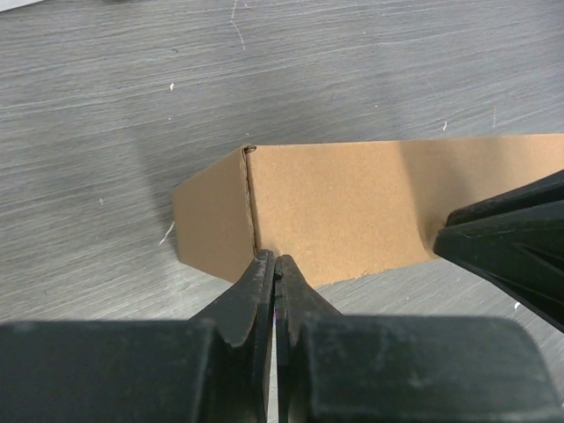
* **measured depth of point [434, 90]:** 0.453 meters
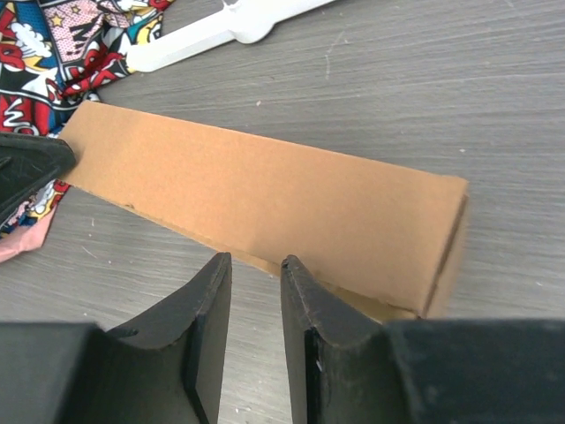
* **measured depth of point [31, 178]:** 0.226 meters
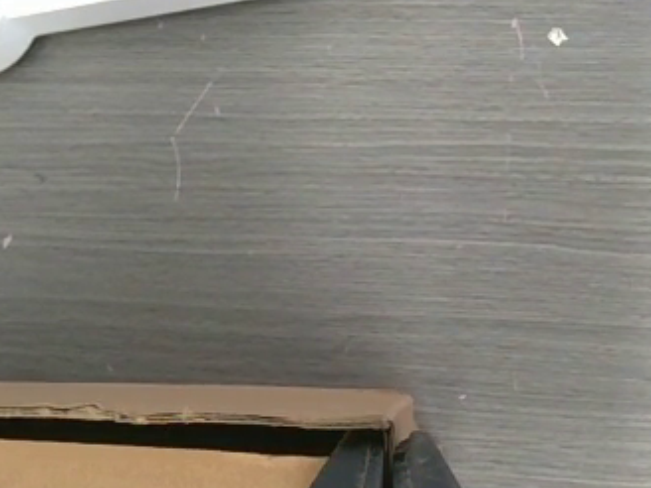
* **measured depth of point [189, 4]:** 0.392 meters
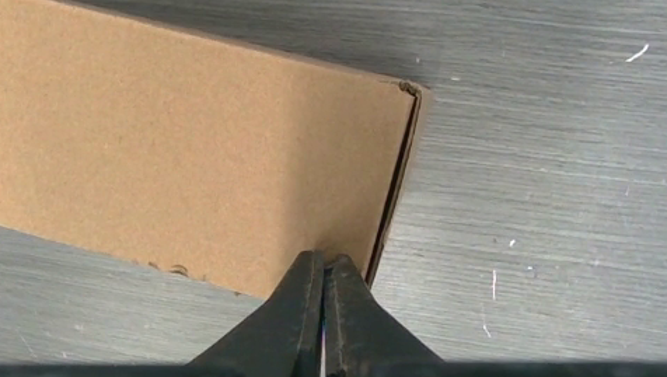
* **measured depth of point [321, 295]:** 0.114 meters
